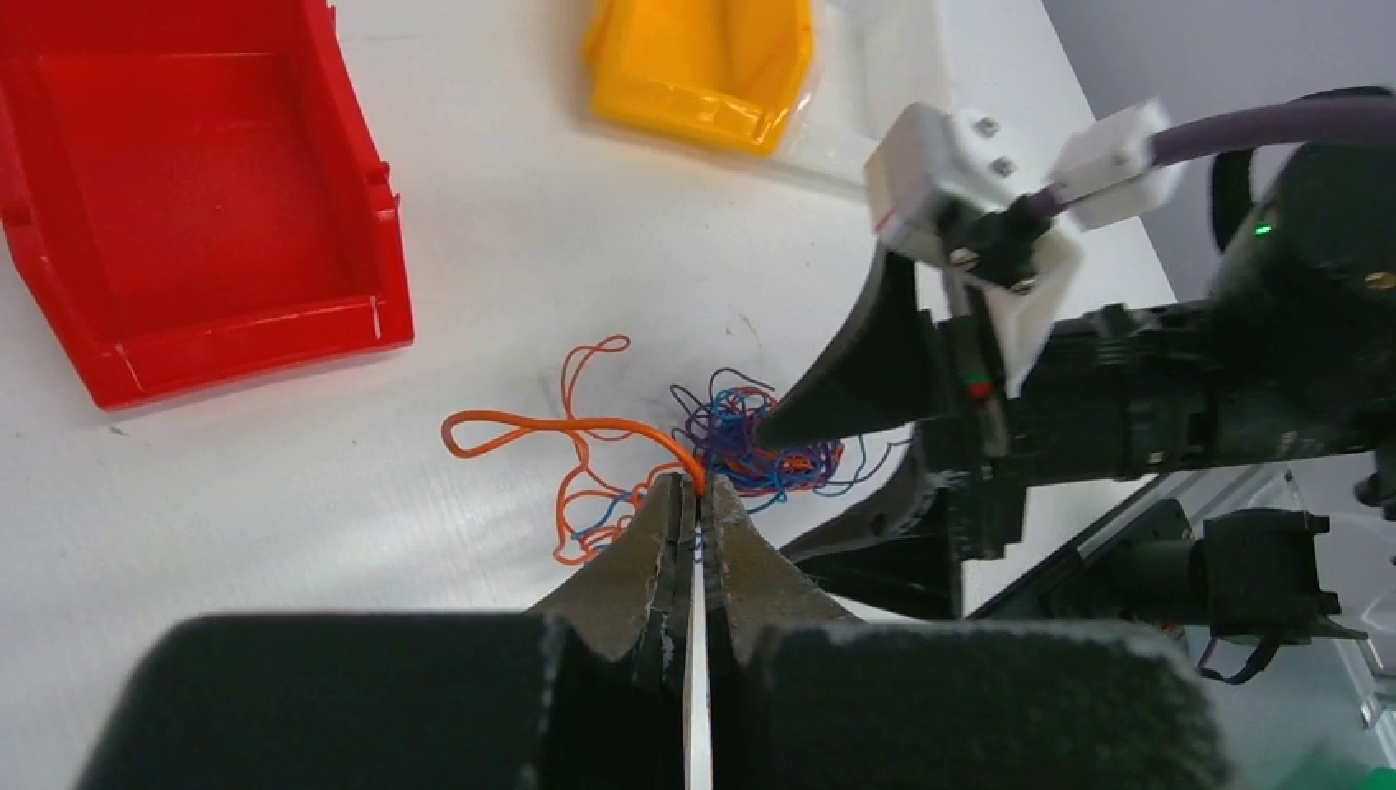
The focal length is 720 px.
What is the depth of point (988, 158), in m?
0.169
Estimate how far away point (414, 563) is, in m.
0.329
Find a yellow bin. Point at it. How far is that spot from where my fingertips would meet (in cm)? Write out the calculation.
Where the fingertips would meet: at (700, 491), depth ≈ 14.9 cm
Yellow bin: at (700, 61), depth ≈ 48.0 cm
Ahead = object depth - fingertip depth = 48.0 - 14.9 = 33.1 cm
Right of the fingertips ≈ -0.4 cm
Down from the fingertips ≈ -24.8 cm
Straight-line distance = √(ahead² + right² + down²) = √(33.1² + (-0.4)² + (-24.8)²) = 41.4 cm
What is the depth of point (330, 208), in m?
0.343
